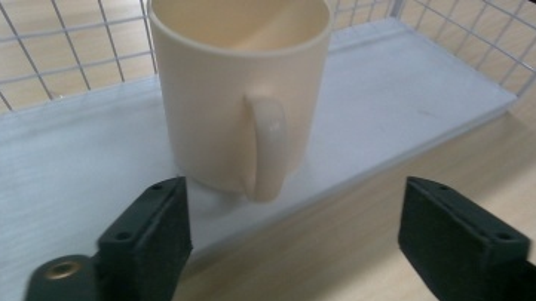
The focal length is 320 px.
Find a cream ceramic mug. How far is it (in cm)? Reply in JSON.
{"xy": [239, 92], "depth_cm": 13.6}
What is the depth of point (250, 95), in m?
0.136
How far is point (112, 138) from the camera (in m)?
0.208
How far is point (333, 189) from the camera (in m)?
0.202
